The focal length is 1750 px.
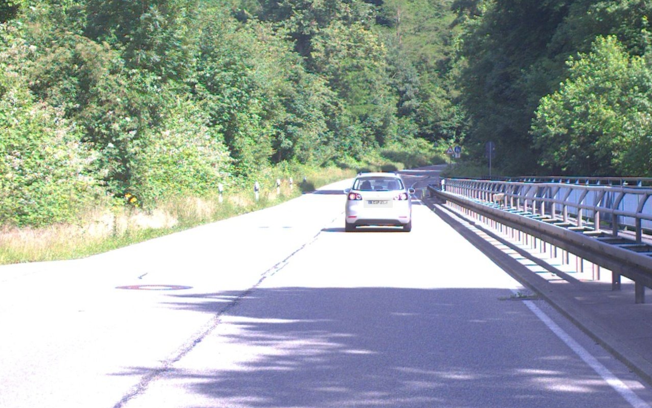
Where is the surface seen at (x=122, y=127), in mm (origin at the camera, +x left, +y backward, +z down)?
(5226, -45265, -1951)

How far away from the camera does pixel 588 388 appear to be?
11.0 meters

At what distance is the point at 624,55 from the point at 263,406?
6048cm

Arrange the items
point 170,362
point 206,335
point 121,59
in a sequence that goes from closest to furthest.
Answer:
point 170,362
point 206,335
point 121,59

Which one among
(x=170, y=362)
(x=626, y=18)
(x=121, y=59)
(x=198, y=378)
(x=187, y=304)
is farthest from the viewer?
(x=626, y=18)

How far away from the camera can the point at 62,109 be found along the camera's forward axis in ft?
143

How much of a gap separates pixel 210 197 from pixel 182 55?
892cm

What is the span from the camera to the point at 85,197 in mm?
36529

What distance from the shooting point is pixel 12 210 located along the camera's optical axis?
97.2 feet

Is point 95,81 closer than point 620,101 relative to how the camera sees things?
Yes

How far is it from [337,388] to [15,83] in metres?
29.0

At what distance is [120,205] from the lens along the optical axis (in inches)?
1718

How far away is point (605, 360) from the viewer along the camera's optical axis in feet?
41.6

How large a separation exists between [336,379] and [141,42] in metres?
35.6

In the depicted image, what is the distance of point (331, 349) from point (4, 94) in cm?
2677

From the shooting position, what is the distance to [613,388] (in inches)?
434

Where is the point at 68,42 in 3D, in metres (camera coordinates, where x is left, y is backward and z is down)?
(6.88, -46.94, -4.27)

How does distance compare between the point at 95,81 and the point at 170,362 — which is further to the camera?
the point at 95,81

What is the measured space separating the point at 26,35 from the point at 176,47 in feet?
13.2

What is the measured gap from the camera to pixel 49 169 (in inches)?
1479

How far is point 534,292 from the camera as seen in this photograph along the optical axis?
20.1 m

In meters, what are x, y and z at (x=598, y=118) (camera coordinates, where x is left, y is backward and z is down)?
(-10.97, -70.26, -3.42)

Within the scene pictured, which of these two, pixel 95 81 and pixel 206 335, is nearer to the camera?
pixel 206 335
